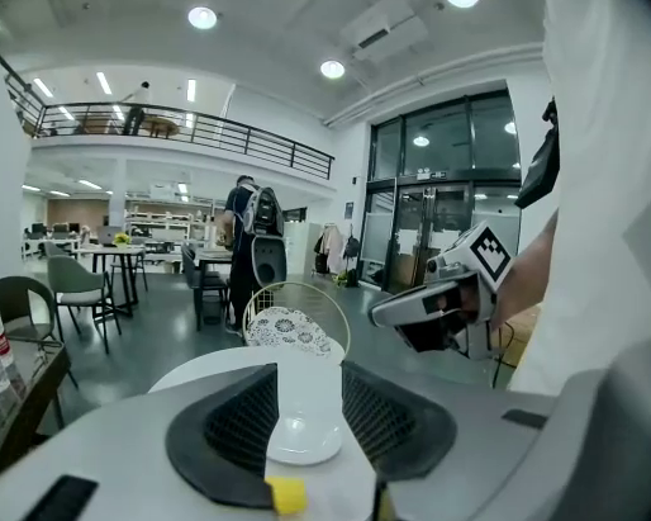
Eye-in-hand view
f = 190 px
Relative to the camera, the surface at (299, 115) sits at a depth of 4.8 m.
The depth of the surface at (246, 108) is 3.9 m.
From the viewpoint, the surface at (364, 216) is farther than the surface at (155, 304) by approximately 3.3 m.
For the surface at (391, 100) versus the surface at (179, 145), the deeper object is the surface at (391, 100).
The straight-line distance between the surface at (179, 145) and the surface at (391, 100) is 5.0 m.
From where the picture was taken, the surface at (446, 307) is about 0.2 m away.
